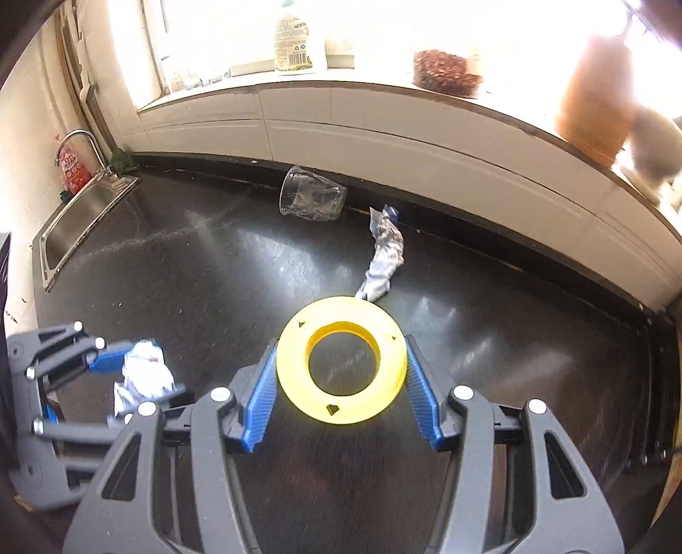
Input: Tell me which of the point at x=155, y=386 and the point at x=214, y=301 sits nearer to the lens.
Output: the point at x=155, y=386
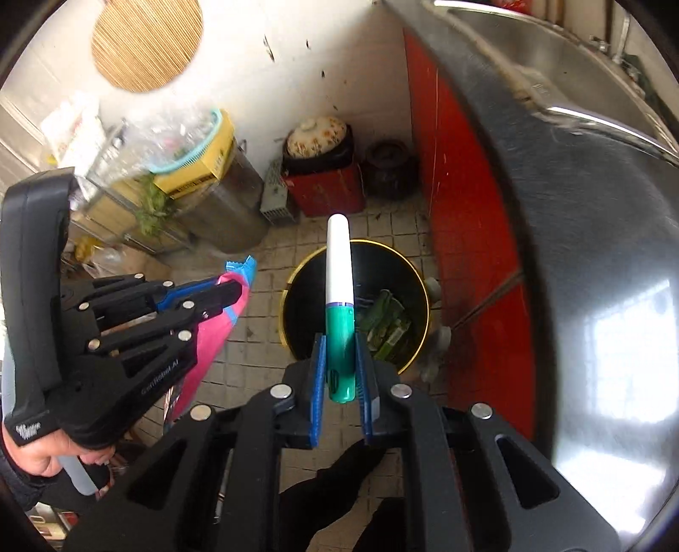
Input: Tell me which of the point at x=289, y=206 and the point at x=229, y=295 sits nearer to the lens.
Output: the point at x=229, y=295
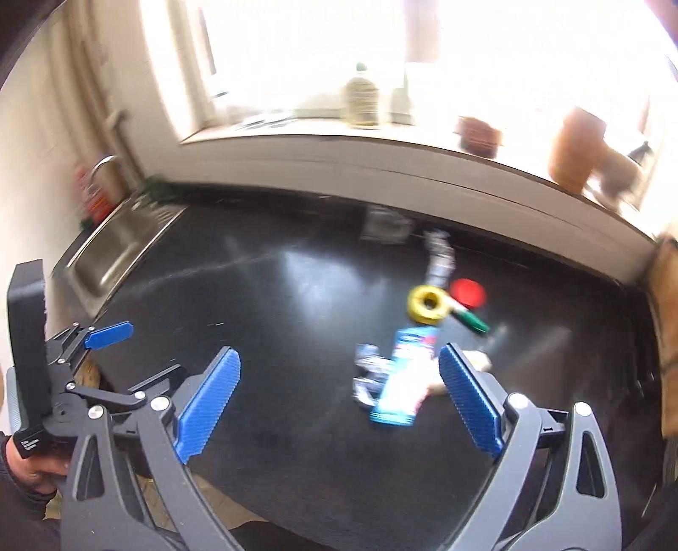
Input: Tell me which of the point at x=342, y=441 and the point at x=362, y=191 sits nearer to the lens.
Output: the point at x=342, y=441
